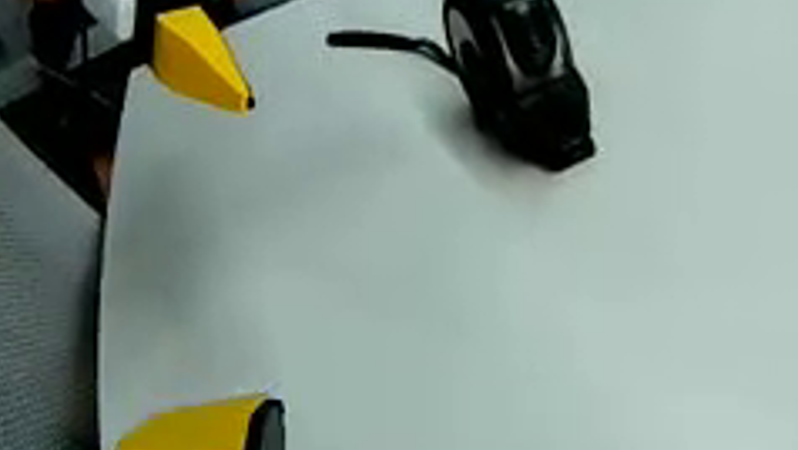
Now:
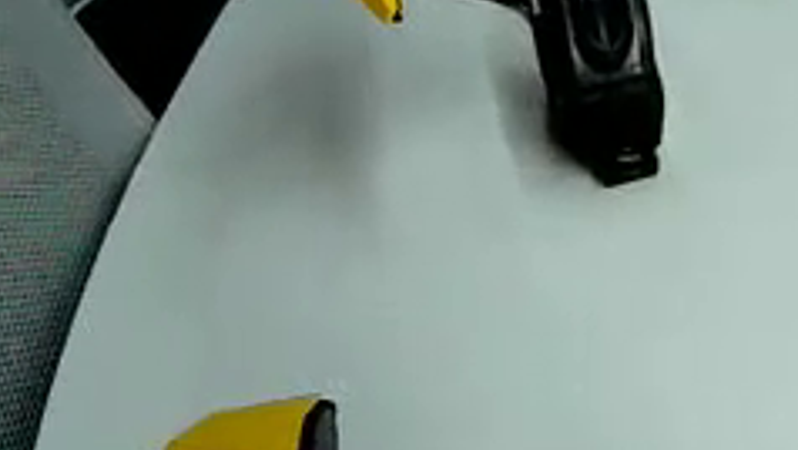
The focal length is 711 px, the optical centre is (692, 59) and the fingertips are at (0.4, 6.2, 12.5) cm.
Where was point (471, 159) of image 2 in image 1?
[423, 177]
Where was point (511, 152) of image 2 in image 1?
[459, 163]
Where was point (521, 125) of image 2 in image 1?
[460, 140]
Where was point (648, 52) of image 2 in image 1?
[567, 54]
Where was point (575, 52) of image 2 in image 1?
[511, 63]
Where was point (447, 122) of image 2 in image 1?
[390, 151]
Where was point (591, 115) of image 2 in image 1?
[530, 115]
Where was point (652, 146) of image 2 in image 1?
[586, 132]
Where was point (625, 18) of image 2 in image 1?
[549, 27]
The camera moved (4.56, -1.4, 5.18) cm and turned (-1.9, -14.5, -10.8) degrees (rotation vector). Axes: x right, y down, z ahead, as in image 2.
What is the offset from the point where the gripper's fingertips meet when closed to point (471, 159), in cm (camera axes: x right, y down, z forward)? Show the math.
Same point in image 1: (423, 177)
Lens distortion: large, but it has little effect on this depth
Without the rotation = (423, 177) rotated by (1.9, 14.5, 10.8) degrees = (600, 114)
Parallax in x = 600 − 471 = 129 px
Pixels from centre = 600 − 692 = -92 px
Depth = (focal length × move right − pixels from centre × move ahead) / parallax = (711 × 4.56 − (-92) × 5.18) / 129 = (3242.16 − (-476.56)) / 129 = 3718.72 / 129 = 28.8 cm
Right of the camera ≈ -9.3 cm
Down from the camera ≈ 4.2 cm
Offset = (right, down, depth) − fingertips = (-9.3, 4.2, 28.8) − (0.4, 6.2, 12.5) = (-9.7, -2.0, 16.3) cm
Would closing now pinch that exact spot? no
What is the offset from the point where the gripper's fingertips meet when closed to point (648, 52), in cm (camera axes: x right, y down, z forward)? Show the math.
Same point in image 1: (567, 54)
Lens distortion: small
Without the rotation = (567, 54) rotated by (1.9, 14.5, 10.8) degrees = (753, 24)
Parallax in x = 753 − 648 = 105 px
Pixels from centre = 753 − 692 = 61 px
Depth = (focal length × move right − pixels from centre × move ahead) / parallax = (711 × 4.56 − 61 × 5.18) / 105 = (3242.16 − 315.98) / 105 = 2926.18 / 105 = 27.9 cm
Right of the camera = (x − centre x) × depth / focal length = (648 − 692) × 27.9 / 711 = -1.7 cm
Down from the camera = (y − centre y) × depth / focal length = (52 − 59) × 27.9 / 711 = -0.3 cm
Offset = (right, down, depth) − fingertips = (-1.7, -0.3, 27.9) − (0.4, 6.2, 12.5) = (-2.1, -6.5, 15.4) cm
Would closing now pinch that exact spot? no
